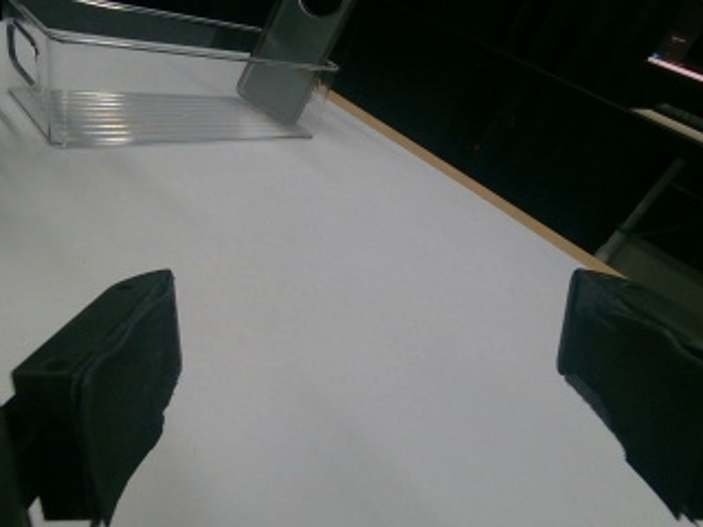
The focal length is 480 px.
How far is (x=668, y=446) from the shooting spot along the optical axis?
0.07 m

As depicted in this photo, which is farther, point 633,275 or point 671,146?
point 633,275

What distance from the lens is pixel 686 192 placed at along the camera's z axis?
5.059ft

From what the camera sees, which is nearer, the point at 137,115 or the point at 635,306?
the point at 635,306

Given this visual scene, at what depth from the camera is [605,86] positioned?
1.88 metres

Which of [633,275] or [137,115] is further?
[633,275]

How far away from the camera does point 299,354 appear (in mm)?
240

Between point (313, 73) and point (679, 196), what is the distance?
1.56m

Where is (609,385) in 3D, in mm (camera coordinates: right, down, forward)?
(45, 21, 86)

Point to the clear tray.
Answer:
[159,104]

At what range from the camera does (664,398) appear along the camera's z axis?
0.07 m

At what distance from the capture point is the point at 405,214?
41.8 centimetres

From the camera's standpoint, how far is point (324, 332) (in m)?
0.26

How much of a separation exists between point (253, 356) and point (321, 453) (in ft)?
0.19

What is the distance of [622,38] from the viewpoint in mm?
1812

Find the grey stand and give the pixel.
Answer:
(295, 53)

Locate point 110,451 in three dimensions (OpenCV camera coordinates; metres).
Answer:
(-0.034, 0.027, 0.066)

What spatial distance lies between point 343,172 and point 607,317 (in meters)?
0.38

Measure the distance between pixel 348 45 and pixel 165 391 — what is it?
5.587 feet
